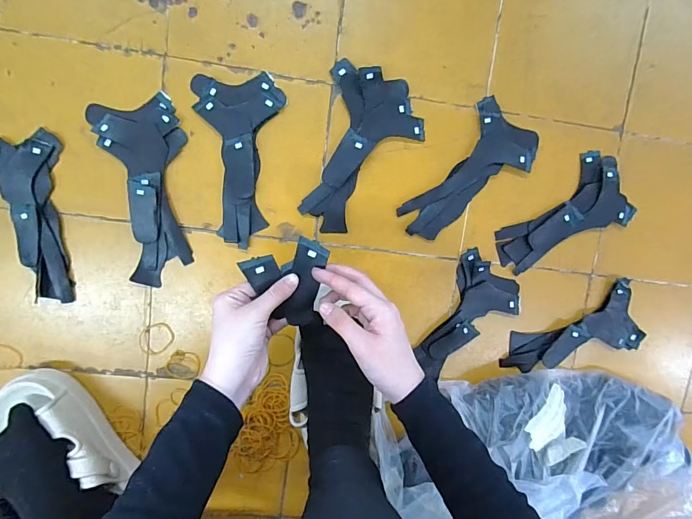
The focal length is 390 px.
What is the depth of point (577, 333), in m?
0.552
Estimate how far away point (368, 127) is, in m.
0.480
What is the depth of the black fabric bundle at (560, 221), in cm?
53.7
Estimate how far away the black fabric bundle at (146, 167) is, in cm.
47.5
